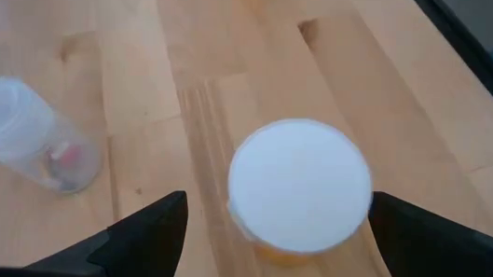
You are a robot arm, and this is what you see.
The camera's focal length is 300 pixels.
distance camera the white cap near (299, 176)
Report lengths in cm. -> About 9.3 centimetres
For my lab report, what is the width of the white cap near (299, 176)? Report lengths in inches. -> About 1.7 inches
